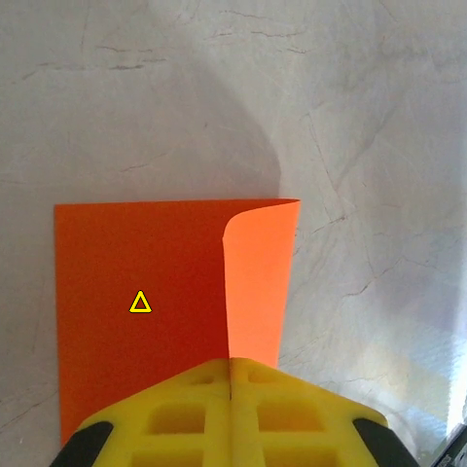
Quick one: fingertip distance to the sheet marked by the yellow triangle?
3.8 centimeters
